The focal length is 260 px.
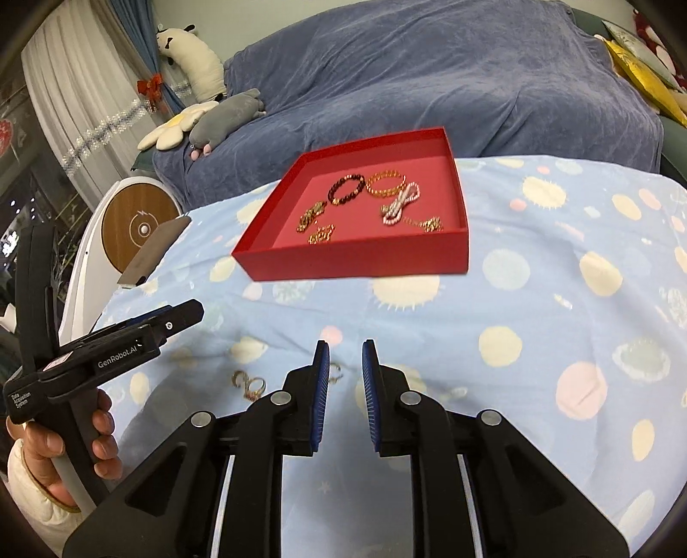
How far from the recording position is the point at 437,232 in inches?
7.49

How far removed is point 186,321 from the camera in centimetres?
17.1

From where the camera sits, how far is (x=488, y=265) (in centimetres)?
21.8

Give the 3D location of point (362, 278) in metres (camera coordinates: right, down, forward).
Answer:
(0.018, 0.000, 0.255)

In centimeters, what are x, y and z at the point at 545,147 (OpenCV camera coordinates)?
(60.4, -39.3, 54.5)

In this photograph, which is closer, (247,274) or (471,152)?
(247,274)

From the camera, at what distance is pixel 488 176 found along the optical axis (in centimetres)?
29.6

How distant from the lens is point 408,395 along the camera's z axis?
7.7 centimetres

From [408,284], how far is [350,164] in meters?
0.264

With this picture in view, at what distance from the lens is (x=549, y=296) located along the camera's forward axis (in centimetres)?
17.5

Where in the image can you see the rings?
(256, 386)

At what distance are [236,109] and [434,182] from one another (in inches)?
46.50

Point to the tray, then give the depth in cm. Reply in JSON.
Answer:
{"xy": [357, 258], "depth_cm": 23.4}

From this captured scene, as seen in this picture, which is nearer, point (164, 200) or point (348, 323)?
point (348, 323)

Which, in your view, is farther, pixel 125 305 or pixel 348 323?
pixel 125 305

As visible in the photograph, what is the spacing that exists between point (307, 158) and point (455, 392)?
0.406 m

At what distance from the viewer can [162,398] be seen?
23.2cm

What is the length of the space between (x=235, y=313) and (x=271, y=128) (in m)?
0.863

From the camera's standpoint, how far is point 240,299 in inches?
11.52
